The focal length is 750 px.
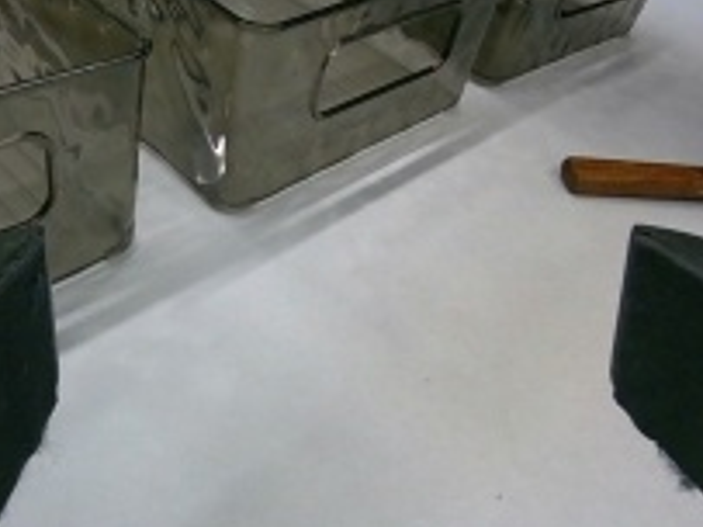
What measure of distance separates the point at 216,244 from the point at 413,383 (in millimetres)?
83

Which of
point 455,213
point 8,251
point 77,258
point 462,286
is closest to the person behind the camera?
point 8,251

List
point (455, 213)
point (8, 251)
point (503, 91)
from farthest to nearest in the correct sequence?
point (503, 91)
point (455, 213)
point (8, 251)

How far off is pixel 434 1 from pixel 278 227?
10.4 centimetres

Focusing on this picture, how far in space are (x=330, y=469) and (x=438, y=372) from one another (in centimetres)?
5.2

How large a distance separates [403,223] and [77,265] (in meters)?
0.123

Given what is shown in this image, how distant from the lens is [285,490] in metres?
0.201

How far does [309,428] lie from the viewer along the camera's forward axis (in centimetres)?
21.7

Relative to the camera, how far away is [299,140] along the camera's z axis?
274 mm

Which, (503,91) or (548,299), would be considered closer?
(548,299)

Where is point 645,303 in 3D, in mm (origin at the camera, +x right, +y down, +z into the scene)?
(36, 5, 97)

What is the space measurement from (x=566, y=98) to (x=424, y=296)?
18.0cm

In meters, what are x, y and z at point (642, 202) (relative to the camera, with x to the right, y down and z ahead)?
(0.125, -0.027, 0.338)

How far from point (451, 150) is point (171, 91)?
0.132m

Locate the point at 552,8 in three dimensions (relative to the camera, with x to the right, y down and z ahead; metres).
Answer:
(0.097, -0.125, 0.370)

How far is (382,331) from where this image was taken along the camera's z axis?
250 mm

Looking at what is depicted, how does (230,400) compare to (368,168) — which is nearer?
(230,400)

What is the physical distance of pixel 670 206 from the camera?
340mm

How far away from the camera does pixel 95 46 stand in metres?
0.219

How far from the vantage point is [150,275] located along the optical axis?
0.244 meters

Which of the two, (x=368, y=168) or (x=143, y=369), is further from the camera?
(x=368, y=168)

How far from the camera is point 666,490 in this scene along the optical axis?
0.230m

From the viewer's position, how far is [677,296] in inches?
3.61
